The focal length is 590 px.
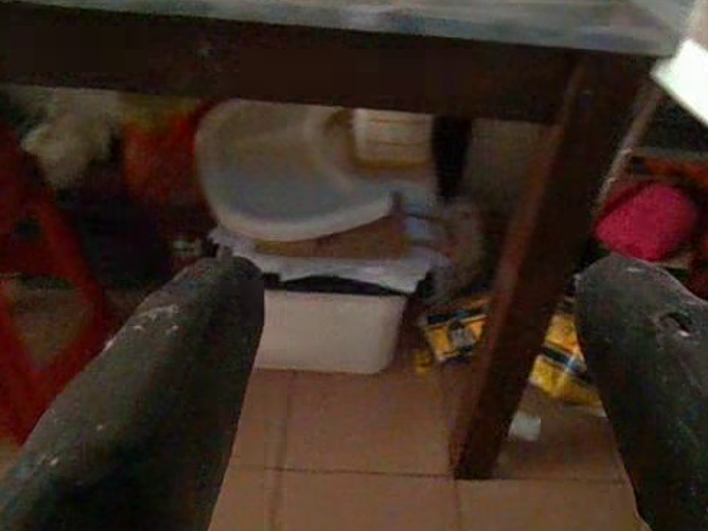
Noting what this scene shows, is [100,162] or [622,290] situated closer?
[622,290]

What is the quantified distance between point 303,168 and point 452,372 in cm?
45.8

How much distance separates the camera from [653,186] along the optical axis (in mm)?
905

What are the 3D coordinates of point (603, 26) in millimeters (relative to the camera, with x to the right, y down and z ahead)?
(193, -185, 440)

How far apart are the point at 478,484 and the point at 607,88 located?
651 millimetres

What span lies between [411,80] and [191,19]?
7.09 inches

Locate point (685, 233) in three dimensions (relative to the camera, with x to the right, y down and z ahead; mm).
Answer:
(516, -50, 882)

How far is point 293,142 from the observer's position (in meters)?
1.04

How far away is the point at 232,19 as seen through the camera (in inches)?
17.93

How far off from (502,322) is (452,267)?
25.5 cm

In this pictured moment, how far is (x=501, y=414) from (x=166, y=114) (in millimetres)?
716

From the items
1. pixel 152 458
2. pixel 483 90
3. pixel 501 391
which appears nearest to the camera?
pixel 152 458

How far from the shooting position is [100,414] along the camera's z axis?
0.06 m

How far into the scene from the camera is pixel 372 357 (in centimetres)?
101.5

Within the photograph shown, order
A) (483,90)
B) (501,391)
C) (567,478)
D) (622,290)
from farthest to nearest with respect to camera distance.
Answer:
(567,478) > (501,391) > (483,90) > (622,290)

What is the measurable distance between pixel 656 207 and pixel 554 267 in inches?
15.66

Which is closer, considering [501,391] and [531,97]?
[531,97]

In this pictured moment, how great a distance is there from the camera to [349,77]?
0.48 m

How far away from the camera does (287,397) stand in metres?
1.03

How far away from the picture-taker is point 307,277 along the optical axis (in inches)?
35.27

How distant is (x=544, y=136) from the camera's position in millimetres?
541

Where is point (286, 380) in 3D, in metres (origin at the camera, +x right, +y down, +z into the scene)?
(-0.120, 0.205, 1.056)
